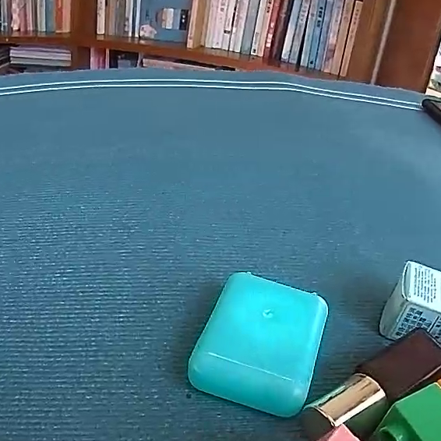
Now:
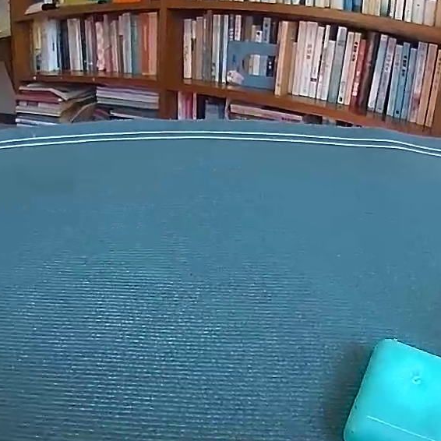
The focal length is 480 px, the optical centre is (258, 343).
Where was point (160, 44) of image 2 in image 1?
[74, 1]
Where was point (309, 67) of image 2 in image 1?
[223, 19]
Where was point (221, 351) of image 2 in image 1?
[70, 293]
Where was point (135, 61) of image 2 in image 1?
[49, 19]
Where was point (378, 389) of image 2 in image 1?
[225, 324]
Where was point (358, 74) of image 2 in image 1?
[272, 25]
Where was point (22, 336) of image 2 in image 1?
out of view
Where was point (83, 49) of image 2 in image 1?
out of view
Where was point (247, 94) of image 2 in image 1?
[159, 48]
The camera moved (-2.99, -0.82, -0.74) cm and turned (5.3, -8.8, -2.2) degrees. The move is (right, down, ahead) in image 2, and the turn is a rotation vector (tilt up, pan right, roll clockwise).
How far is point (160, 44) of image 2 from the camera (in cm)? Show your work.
In image 1: (74, 1)
Lens distortion: too large to triangulate
Depth ≈ 117.9 cm
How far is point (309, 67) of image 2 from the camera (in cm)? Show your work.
In image 1: (223, 19)
Lens distortion: too large to triangulate
Depth ≈ 107.4 cm
